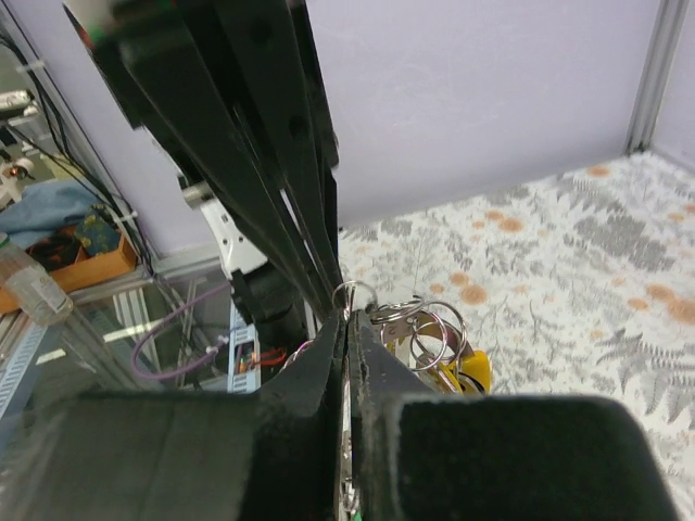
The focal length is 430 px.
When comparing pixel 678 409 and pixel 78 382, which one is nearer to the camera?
pixel 678 409

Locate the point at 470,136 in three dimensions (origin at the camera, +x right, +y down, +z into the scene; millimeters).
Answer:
(228, -246, 808)

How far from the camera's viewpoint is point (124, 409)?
34 mm

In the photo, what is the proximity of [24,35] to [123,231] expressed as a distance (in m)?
0.324

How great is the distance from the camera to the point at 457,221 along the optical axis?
760mm

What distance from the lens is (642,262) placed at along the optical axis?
0.608 metres

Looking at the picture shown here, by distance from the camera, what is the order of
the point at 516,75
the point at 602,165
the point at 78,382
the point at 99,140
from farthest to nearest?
the point at 602,165, the point at 516,75, the point at 99,140, the point at 78,382

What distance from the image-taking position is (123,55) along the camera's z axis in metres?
0.123

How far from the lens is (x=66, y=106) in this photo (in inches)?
25.19

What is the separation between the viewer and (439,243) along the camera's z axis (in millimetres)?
723

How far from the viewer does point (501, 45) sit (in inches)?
28.16

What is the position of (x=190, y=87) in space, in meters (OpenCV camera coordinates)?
(-0.050, -0.055, 0.131)

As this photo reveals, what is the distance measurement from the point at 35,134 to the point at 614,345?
2.848ft

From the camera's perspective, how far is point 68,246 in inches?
31.76

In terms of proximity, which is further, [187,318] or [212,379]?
[187,318]

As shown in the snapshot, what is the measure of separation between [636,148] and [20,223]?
4.208 feet

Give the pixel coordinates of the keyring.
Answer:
(357, 294)

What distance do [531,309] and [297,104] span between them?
20.48 inches
